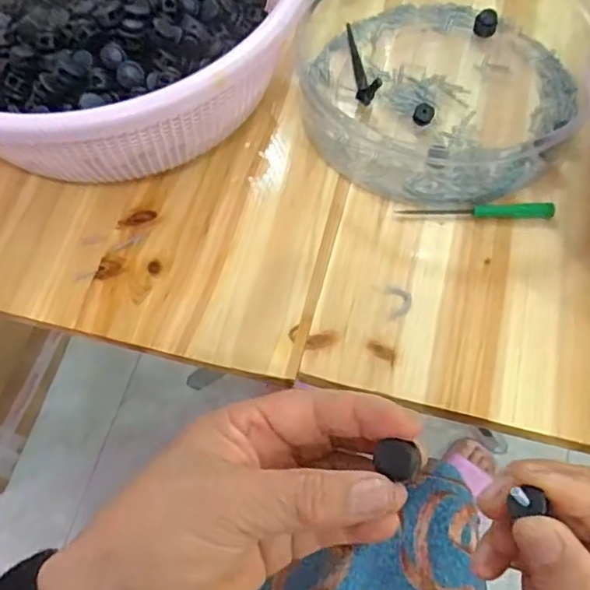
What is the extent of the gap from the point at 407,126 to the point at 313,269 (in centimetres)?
13.0

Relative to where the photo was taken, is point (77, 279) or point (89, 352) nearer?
point (77, 279)

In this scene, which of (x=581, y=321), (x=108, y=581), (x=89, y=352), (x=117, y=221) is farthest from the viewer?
(x=89, y=352)

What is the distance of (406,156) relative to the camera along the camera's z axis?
1.352 feet

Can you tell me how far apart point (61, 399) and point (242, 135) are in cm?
95.7

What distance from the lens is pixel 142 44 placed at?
0.393m

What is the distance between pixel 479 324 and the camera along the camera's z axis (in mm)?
360

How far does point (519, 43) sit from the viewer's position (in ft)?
1.509

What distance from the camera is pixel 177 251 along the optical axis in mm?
391

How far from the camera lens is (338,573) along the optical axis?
1.695 ft

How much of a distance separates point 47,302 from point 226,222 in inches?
4.81

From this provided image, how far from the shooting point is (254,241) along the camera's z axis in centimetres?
39.5

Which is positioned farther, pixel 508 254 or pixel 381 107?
pixel 381 107

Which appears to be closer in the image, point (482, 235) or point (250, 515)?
point (250, 515)

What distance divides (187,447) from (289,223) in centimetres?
19.5

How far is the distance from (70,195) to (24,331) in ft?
2.044

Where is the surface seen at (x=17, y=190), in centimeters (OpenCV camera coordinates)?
(-19.1, -7.2, 42.2)

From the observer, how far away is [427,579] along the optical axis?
52.2 centimetres

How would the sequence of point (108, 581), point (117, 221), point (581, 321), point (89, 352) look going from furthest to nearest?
point (89, 352) → point (117, 221) → point (581, 321) → point (108, 581)

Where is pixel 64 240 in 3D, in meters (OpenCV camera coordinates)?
(-0.150, -0.035, 0.401)

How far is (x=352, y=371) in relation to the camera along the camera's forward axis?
0.351 m

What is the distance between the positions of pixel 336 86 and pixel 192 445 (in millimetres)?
304

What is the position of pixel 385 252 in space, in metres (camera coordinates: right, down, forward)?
(0.057, -0.027, 0.387)
